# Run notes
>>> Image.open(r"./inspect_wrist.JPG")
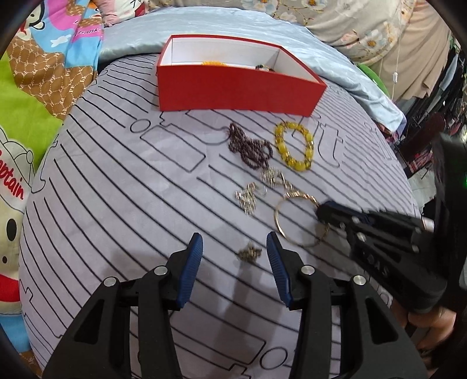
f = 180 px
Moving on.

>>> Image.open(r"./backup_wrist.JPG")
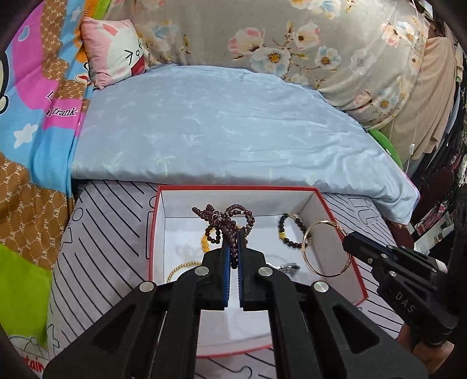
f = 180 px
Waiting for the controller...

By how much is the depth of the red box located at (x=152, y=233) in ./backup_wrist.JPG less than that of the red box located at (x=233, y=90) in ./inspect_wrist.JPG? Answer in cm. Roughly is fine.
3
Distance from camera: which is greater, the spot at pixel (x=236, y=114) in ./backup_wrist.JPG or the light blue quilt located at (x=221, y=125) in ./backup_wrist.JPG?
spot at pixel (x=236, y=114) in ./backup_wrist.JPG
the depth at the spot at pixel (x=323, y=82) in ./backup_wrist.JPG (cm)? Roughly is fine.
87
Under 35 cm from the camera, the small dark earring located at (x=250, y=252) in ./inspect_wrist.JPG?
Yes
